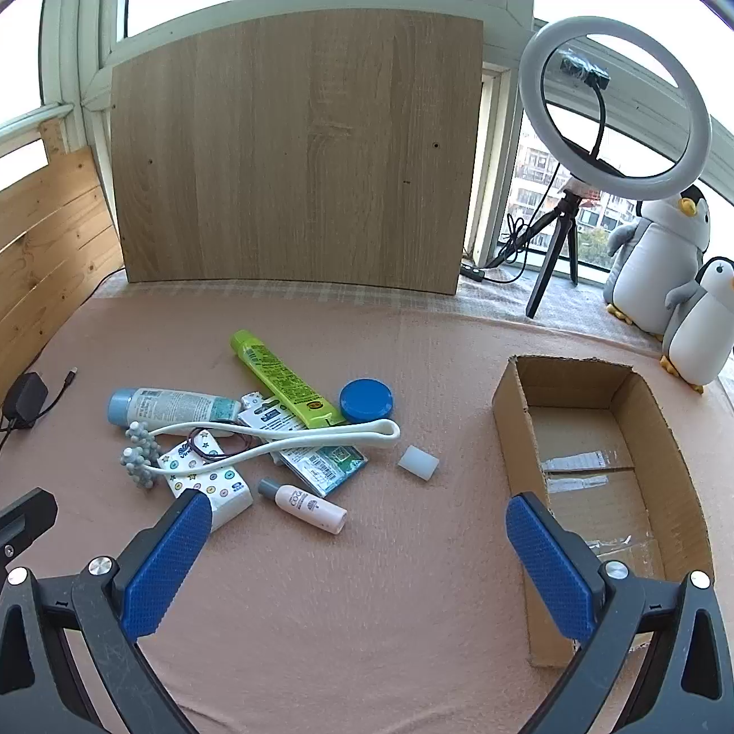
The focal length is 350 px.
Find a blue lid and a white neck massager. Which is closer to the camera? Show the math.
Blue lid: pixel (365, 398), depth ≈ 31.9 cm
White neck massager: pixel (298, 441), depth ≈ 26.9 cm
Comparison: 26.9 < 31.9
Answer: white neck massager
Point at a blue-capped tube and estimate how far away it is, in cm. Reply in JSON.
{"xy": [170, 406], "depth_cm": 29.1}
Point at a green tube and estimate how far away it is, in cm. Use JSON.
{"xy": [281, 371], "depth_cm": 34.0}
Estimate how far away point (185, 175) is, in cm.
38.7
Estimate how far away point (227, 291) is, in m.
0.466
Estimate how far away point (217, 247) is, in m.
0.455
